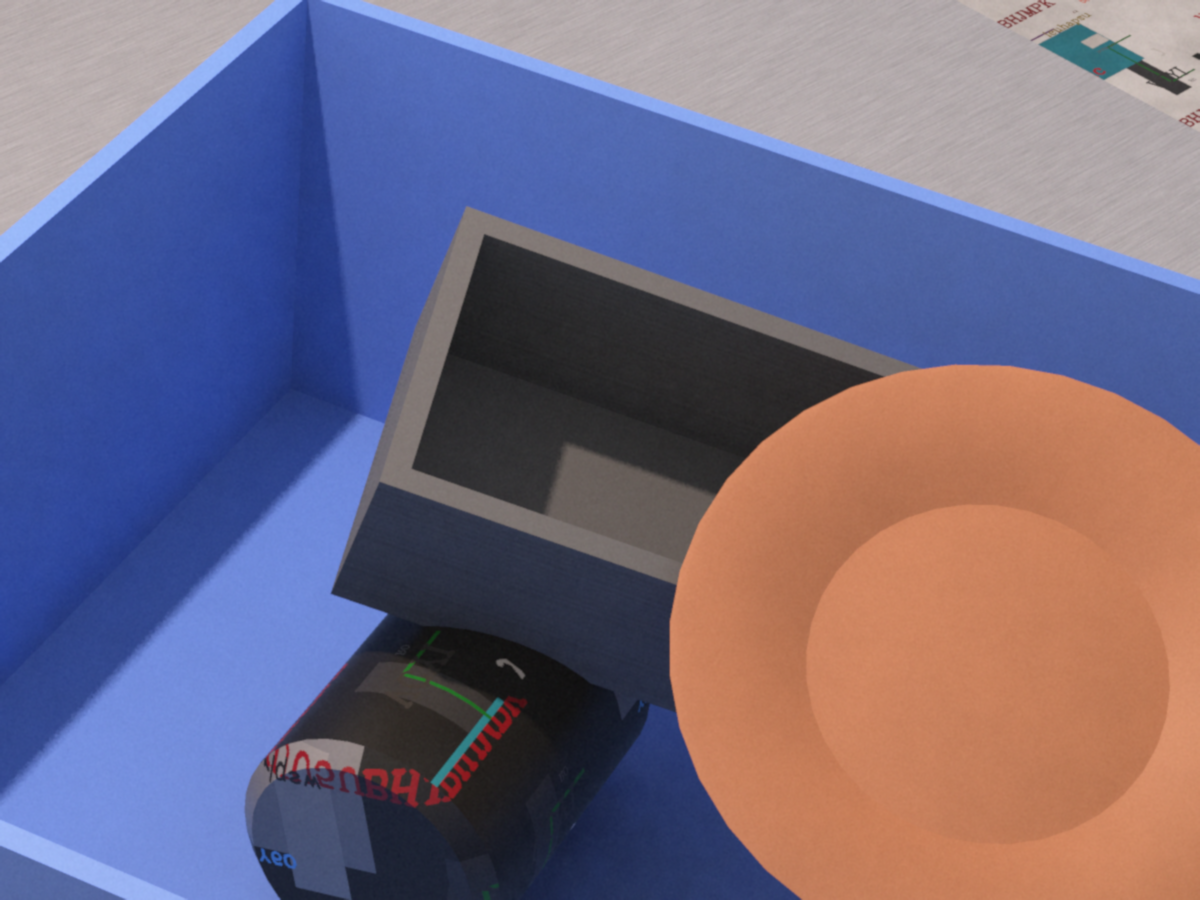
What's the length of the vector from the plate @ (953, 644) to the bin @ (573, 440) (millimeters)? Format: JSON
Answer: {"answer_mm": 158}
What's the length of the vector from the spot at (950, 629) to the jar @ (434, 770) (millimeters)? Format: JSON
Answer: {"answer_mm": 155}
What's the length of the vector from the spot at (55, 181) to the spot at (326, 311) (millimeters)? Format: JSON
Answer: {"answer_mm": 181}
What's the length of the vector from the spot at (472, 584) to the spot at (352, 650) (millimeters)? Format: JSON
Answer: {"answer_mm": 149}
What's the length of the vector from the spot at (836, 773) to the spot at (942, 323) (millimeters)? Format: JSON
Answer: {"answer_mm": 205}
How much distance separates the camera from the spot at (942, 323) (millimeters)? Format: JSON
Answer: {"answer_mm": 1142}
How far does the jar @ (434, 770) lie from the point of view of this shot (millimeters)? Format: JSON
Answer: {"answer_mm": 1015}
